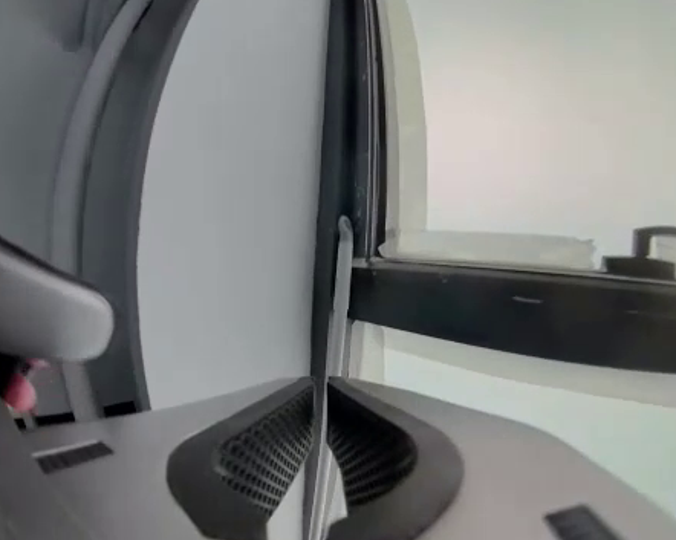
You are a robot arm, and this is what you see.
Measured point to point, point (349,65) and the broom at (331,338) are 48 centimetres apart.
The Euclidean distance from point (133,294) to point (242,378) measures 18 centimetres.
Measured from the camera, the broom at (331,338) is 36 centimetres away.
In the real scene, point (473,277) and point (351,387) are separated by 25 centimetres, point to point.
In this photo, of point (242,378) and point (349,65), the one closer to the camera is point (242,378).
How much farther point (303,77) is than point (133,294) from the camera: 14 centimetres.
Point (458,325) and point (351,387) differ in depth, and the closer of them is point (351,387).
